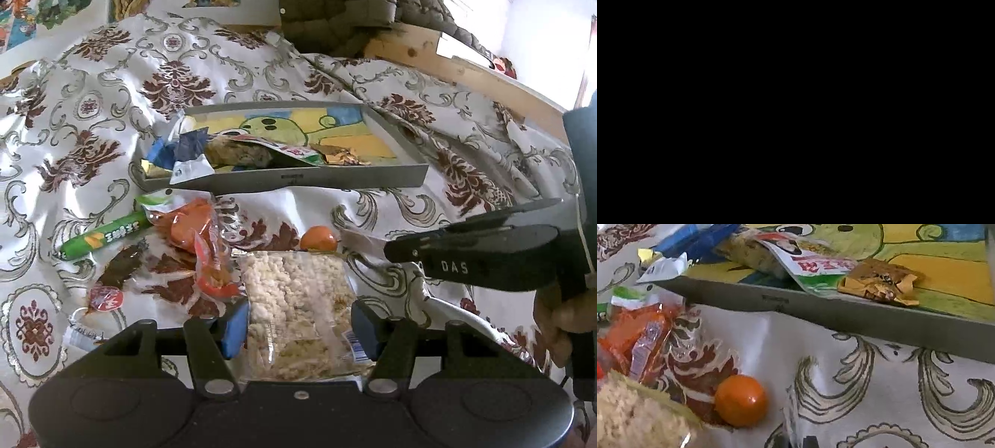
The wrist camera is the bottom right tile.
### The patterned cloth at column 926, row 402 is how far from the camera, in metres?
The depth is 0.206 metres.

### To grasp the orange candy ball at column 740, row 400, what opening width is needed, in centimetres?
Probably around 3.7 centimetres.

